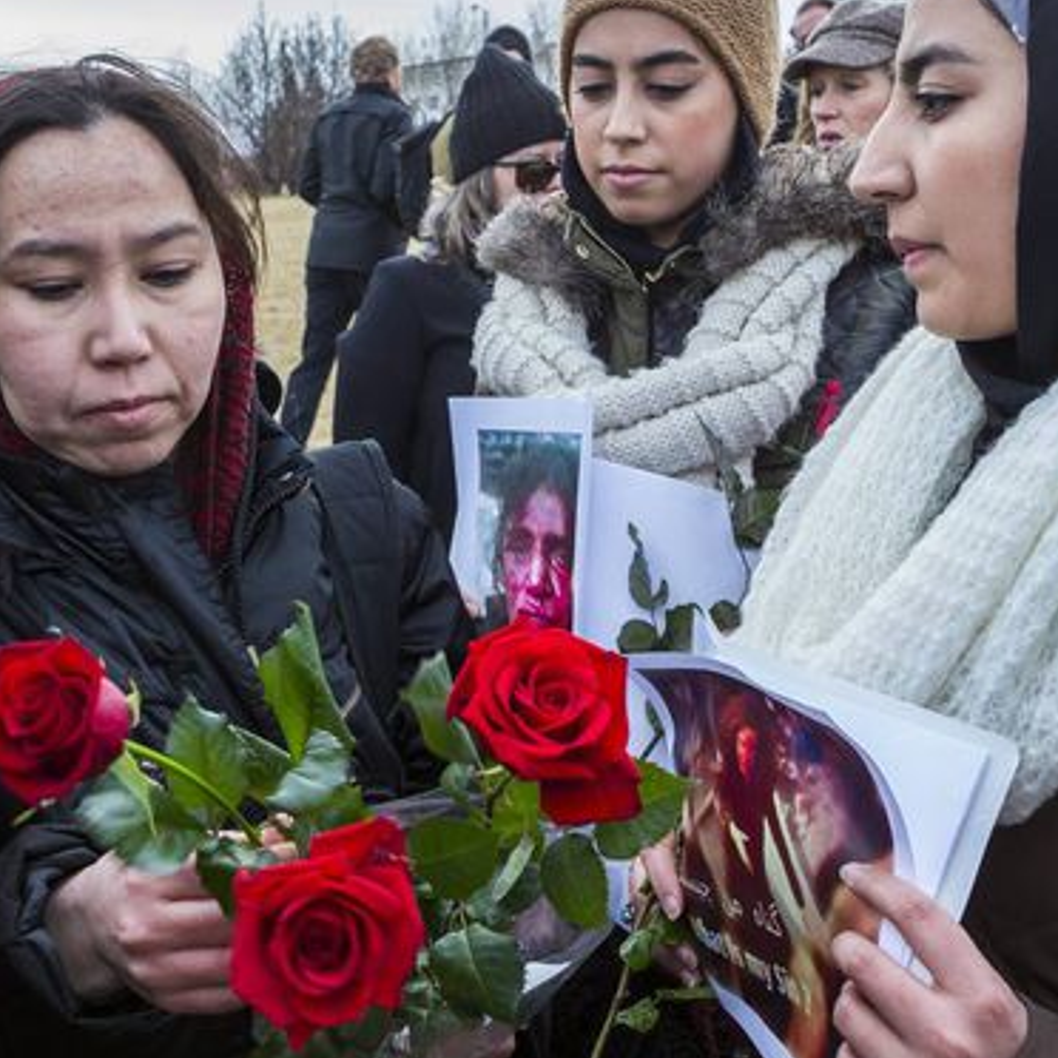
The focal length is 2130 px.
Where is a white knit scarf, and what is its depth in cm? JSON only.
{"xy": [1050, 499], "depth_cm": 119.2}
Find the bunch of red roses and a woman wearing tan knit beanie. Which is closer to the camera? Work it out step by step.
Bunch of red roses: at (351, 863), depth ≈ 96.3 cm
Woman wearing tan knit beanie: at (684, 228), depth ≈ 206.7 cm
Depths: 96.3 < 206.7
Closer to the camera: bunch of red roses
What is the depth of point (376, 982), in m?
0.949
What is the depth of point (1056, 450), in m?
1.194
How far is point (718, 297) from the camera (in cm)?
199.9
